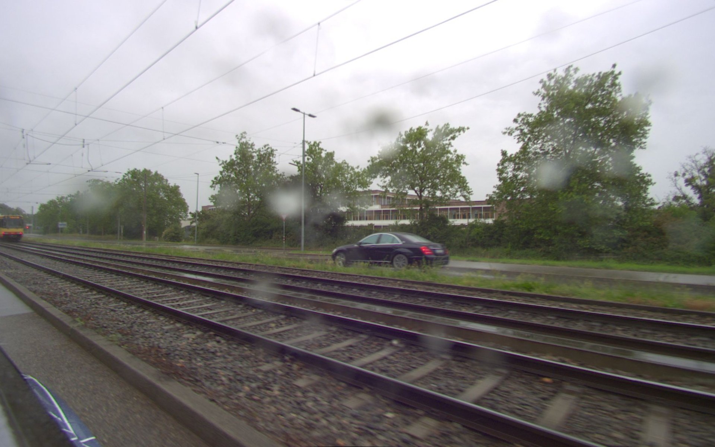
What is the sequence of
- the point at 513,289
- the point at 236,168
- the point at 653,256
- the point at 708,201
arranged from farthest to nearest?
the point at 236,168, the point at 708,201, the point at 653,256, the point at 513,289

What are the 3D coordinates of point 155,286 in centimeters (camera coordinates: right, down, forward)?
(-547, 174, 1037)

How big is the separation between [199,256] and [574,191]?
2335cm

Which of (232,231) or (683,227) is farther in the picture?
(232,231)

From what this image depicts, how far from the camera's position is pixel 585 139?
2542cm

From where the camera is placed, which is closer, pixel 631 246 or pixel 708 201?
pixel 631 246

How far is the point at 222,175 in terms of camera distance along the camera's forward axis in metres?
47.0

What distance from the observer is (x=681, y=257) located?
23369 mm

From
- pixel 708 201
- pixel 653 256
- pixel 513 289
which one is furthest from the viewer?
pixel 708 201

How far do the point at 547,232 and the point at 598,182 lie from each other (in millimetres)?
5373

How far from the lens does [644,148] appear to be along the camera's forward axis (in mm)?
26582

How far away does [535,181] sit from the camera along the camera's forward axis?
91.1 ft

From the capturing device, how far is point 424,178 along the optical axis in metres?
31.1

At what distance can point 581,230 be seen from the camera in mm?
26613

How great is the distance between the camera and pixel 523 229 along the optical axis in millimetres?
29298

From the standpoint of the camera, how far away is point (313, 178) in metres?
40.9

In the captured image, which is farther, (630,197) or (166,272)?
(630,197)

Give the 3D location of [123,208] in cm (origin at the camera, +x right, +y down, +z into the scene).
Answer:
(-4346, -246, 7056)

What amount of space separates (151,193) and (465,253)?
77.7 metres

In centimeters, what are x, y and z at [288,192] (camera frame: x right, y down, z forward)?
(-823, -383, 4831)

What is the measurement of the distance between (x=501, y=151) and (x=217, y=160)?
3435 centimetres

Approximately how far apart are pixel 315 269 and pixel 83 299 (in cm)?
682

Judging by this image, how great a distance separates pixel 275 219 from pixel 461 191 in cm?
2639
